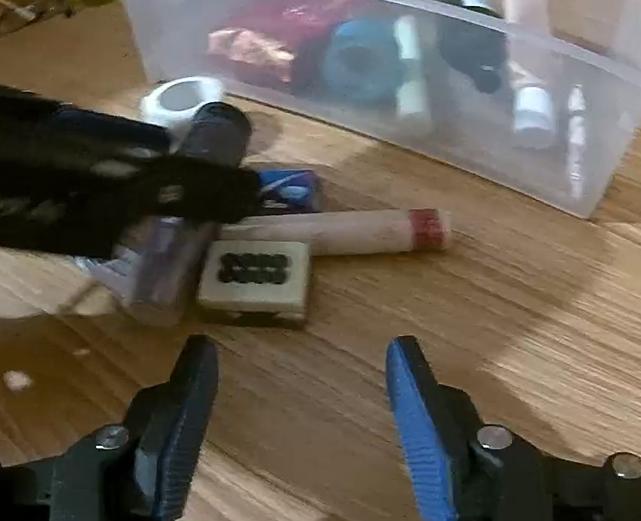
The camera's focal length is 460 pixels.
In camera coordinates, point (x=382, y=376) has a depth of 143 mm.
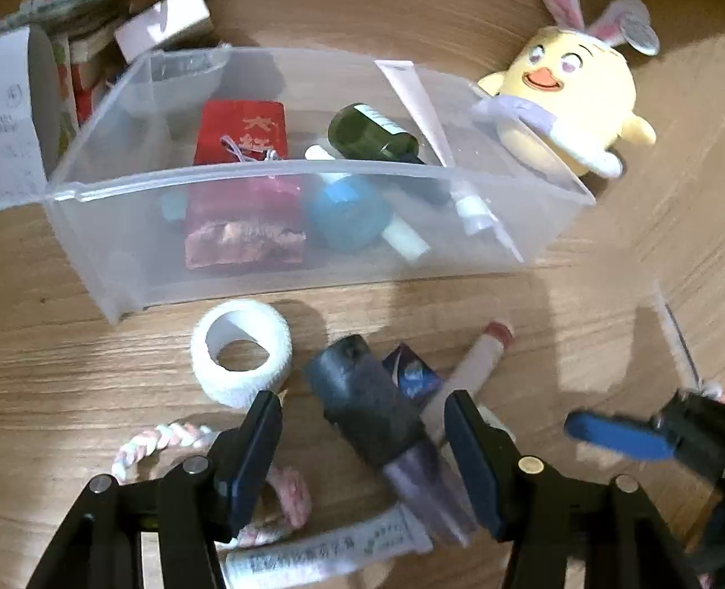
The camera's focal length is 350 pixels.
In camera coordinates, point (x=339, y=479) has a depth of 121 mm.
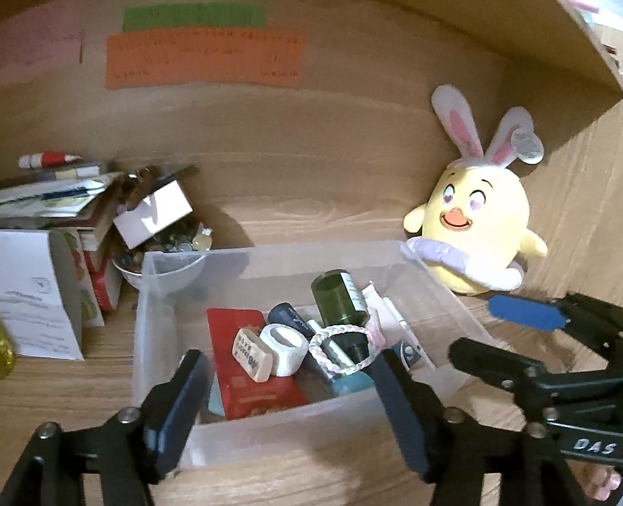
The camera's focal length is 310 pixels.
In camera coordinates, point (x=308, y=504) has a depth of 153 mm.
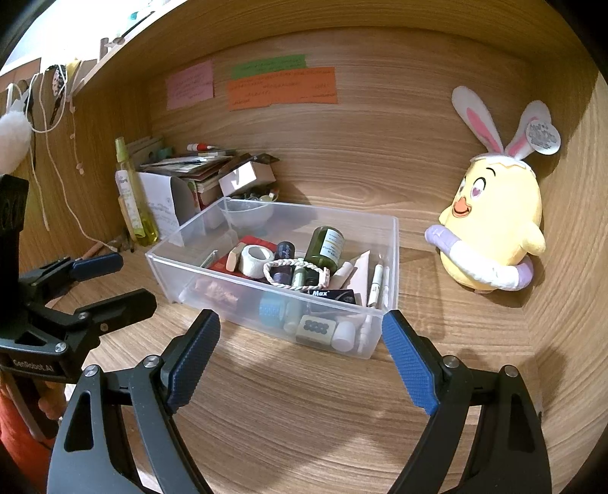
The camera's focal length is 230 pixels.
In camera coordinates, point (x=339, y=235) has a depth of 296 mm.
